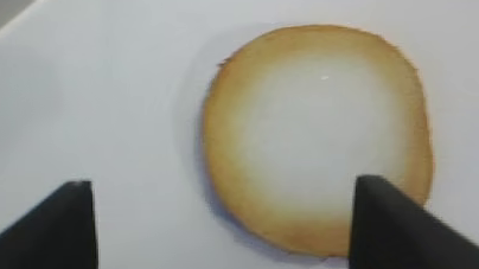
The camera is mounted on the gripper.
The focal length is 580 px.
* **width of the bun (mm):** 92
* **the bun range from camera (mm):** 232
